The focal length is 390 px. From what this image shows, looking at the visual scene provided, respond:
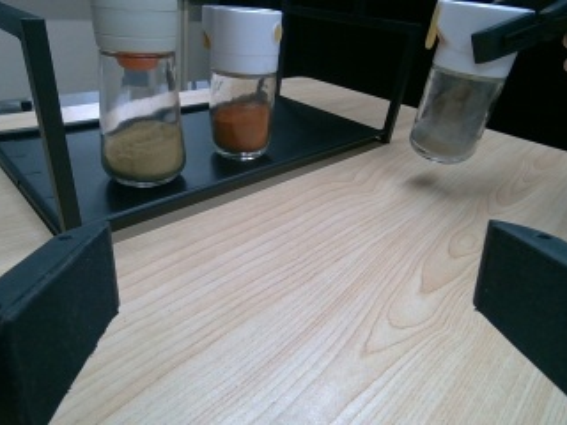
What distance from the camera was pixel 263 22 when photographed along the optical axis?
340mm

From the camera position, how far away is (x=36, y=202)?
291 millimetres

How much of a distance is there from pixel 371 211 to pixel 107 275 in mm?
319

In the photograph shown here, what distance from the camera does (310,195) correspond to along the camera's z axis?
393mm

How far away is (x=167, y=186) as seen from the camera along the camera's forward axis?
0.344m

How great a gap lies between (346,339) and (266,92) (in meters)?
0.252

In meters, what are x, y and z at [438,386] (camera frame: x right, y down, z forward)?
(0.084, 0.095, 0.216)

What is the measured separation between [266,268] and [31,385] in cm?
22.6

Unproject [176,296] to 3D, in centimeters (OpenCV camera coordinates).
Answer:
(-7.0, 5.4, 24.4)

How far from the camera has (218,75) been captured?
37.1cm

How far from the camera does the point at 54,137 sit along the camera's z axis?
0.207 meters

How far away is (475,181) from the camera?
478 mm

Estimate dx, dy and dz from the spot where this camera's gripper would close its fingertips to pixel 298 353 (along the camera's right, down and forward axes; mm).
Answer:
(8, 73, 106)

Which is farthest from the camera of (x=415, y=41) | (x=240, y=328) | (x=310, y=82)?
(x=310, y=82)

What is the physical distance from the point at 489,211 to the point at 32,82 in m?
0.415

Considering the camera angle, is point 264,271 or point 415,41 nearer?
point 264,271

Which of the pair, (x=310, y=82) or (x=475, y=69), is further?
(x=310, y=82)

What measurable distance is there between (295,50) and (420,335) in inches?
44.37

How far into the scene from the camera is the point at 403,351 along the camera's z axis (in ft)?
0.767

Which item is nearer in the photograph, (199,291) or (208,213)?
(199,291)

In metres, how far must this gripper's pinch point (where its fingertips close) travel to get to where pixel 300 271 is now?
0.174

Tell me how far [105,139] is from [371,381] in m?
0.270

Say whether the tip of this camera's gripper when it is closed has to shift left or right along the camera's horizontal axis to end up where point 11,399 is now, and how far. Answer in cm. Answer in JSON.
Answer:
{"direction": "left", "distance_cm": 4.3}

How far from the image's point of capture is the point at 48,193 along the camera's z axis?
12.03 inches

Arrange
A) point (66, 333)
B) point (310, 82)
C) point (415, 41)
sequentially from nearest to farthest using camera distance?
1. point (66, 333)
2. point (415, 41)
3. point (310, 82)

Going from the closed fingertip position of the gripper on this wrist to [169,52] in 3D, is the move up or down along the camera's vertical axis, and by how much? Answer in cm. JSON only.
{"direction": "up", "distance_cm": 13.2}

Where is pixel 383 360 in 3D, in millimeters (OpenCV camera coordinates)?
(57, 85, 225)
